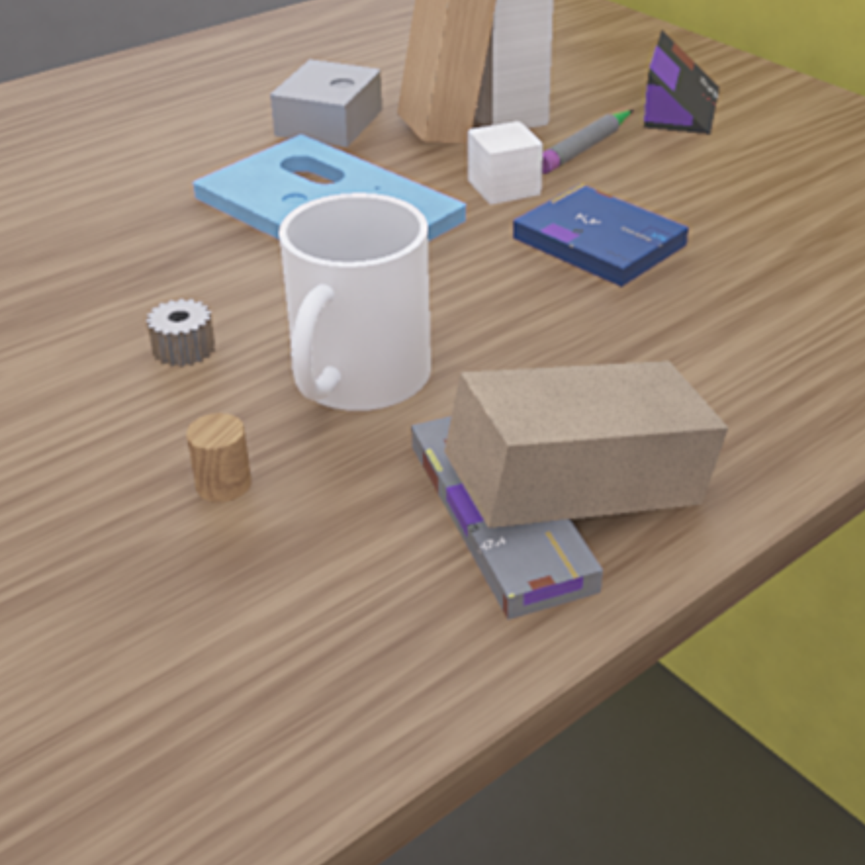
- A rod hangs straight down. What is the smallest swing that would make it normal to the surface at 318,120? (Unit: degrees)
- 90°.
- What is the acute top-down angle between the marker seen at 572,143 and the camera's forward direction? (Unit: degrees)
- 41°.
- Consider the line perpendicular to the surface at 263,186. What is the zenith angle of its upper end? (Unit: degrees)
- 0°.
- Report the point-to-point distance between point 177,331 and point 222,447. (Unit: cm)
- 13 cm.
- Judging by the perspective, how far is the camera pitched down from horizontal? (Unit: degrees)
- 38°.
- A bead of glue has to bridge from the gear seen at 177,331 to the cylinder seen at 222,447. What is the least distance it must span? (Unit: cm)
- 10 cm.
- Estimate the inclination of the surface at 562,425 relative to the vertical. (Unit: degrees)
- 79°.
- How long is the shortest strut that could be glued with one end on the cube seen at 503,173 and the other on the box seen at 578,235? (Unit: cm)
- 3 cm.
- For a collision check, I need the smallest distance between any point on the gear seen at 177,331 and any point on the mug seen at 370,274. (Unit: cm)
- 5 cm.
